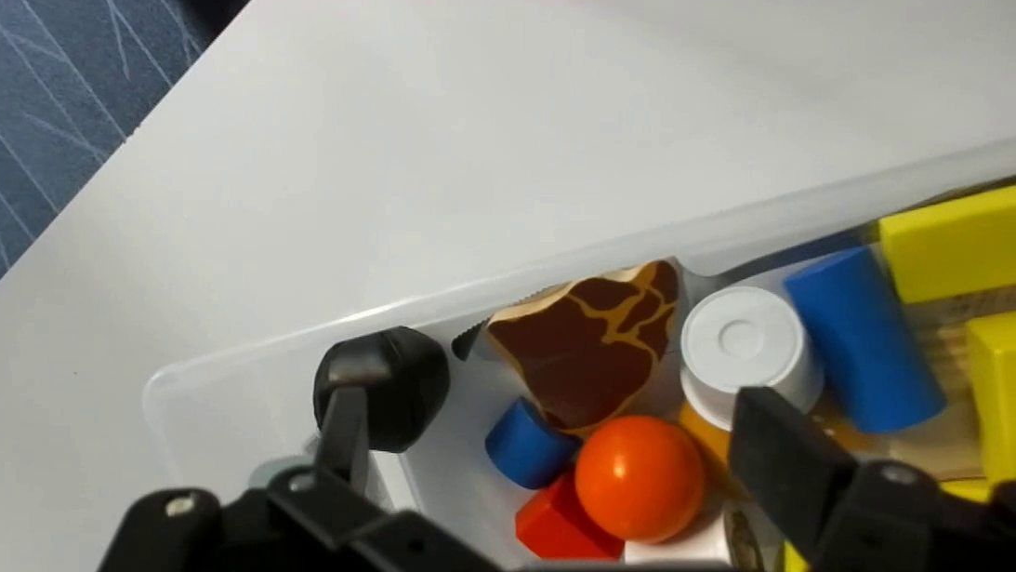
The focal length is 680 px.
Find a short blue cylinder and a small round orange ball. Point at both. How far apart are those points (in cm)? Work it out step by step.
Short blue cylinder: pixel (525, 445), depth ≈ 30.2 cm
Small round orange ball: pixel (640, 478), depth ≈ 26.2 cm
Difference in the image plane ≈ 3.9 cm
Depth difference = 30.2 - 26.2 = 4.0 cm
Distance = sqrt(difference in the image plane^2 + depth difference^2) = sqrt(3.9^2 + 4.0^2) = 5.6 cm
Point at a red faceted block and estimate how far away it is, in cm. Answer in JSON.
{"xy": [560, 527], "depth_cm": 29.2}
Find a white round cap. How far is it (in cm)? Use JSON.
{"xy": [747, 350], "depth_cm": 22.3}
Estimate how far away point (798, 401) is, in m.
0.236
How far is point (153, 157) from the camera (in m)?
0.350
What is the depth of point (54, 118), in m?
1.439
